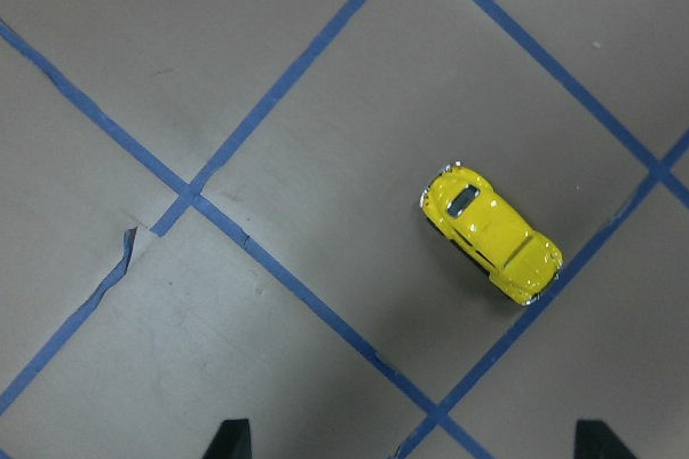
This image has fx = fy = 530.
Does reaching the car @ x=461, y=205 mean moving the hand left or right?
right
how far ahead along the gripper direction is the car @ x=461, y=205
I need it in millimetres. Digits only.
205
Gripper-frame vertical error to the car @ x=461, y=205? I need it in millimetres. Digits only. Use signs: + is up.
60
